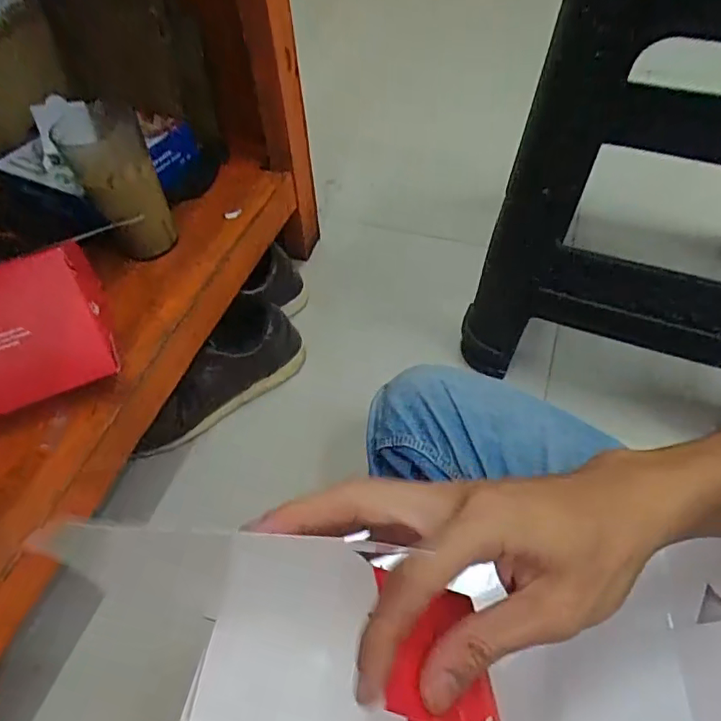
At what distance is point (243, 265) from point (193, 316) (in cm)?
8.8

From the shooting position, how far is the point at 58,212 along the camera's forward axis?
0.585 meters

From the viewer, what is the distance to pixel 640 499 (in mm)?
250

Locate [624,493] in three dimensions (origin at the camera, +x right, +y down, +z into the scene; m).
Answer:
(0.118, 0.059, 0.250)

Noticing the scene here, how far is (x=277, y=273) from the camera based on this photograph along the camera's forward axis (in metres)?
0.705

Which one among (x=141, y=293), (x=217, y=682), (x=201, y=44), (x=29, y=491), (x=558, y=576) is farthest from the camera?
(x=201, y=44)

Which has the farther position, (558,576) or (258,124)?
(258,124)

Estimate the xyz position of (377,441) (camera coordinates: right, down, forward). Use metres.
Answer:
(0.015, 0.071, 0.489)

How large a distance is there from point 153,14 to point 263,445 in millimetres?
506

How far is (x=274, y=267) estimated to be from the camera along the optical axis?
2.297 feet

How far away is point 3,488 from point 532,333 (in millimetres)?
512

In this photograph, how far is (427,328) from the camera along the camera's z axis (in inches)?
26.81

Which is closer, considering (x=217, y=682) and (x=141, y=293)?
(x=217, y=682)

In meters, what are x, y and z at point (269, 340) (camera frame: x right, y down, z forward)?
(-0.105, -0.023, 0.645)

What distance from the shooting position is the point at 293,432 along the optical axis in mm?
693

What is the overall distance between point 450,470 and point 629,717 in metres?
0.198

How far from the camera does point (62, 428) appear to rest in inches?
18.34

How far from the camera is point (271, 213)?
2.193 feet

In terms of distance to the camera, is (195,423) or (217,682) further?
(195,423)

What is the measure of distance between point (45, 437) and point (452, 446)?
0.335m

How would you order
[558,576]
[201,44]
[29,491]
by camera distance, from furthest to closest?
1. [201,44]
2. [29,491]
3. [558,576]

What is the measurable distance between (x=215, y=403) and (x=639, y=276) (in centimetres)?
45.4

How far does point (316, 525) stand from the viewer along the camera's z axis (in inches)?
9.30
